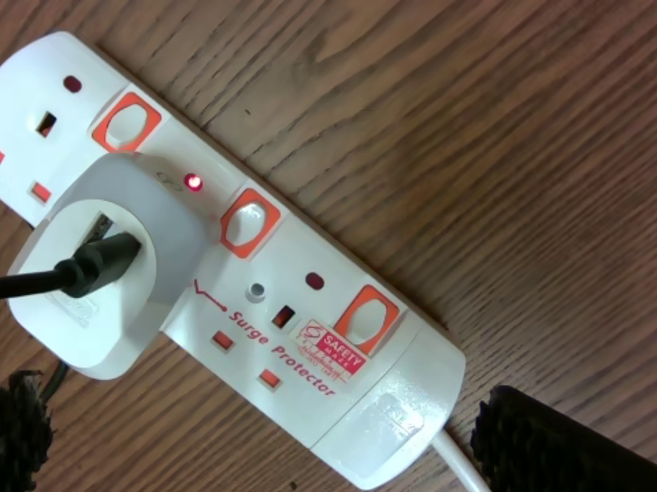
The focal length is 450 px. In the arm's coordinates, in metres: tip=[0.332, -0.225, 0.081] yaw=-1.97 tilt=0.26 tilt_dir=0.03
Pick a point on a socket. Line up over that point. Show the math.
Socket: at (290, 315)
Where the gripper would land: (291, 310)
Offset right in the picture ≈ -0.001 m
Offset up in the picture ≈ -0.001 m
Picture right, in the arm's axes = (cos(yaw), sin(yaw)) = (cos(-1.97), sin(-1.97)) = (-0.389, -0.921)
Picture up, in the arm's axes = (-sin(yaw), cos(yaw)) = (0.921, -0.389)
Move = offset right × picture right + offset up × picture up = -0.001 × (-0.389, -0.921) + (-0.001) × (0.921, -0.389) = (-0.001, 0.001) m
Goal = tip + move = (0.332, -0.225) + (-0.001, 0.001) = (0.331, -0.224) m
Length of the move = √((-0.001)² + 0.001²) = 0.001 m
Lined up before moving (within 0.02 m)? 0.001 < 0.02, so yes
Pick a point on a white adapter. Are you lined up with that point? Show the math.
White adapter: at (118, 325)
Where the gripper would land: (291, 310)
Offset right in the picture ≈ -0.049 m
Offset up in the picture ≈ 0.004 m
Picture right, in the arm's axes = (cos(yaw), sin(yaw)) = (cos(-1.97), sin(-1.97)) = (-0.389, -0.921)
Picture up, in the arm's axes = (-sin(yaw), cos(yaw)) = (0.921, -0.389)
Move = offset right × picture right + offset up × picture up = -0.049 × (-0.389, -0.921) + 0.004 × (0.921, -0.389) = (0.023, 0.044) m
Goal = tip + move = (0.332, -0.225) + (0.023, 0.044) = (0.355, -0.181) m
Length of the move = √(0.023² + 0.044²) = 0.050 m
Lined up (within 0.02 m)? 0.050 ≥ 0.02, so no
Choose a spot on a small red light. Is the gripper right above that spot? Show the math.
Small red light: at (193, 181)
Where the gripper would land: (291, 310)
Offset right in the picture ≈ -0.035 m
Offset up in the picture ≈ 0.045 m
Picture right, in the arm's axes = (cos(yaw), sin(yaw)) = (cos(-1.97), sin(-1.97)) = (-0.389, -0.921)
Picture up, in the arm's axes = (-sin(yaw), cos(yaw)) = (0.921, -0.389)
Move = offset right × picture right + offset up × picture up = -0.035 × (-0.389, -0.921) + 0.045 × (0.921, -0.389) = (0.055, 0.015) m
Goal = tip + move = (0.332, -0.225) + (0.055, 0.015) = (0.387, -0.210) m
Length of the move = √(0.055² + 0.015²) = 0.057 m
Lined up (within 0.02 m)? 0.057 ≥ 0.02, so no
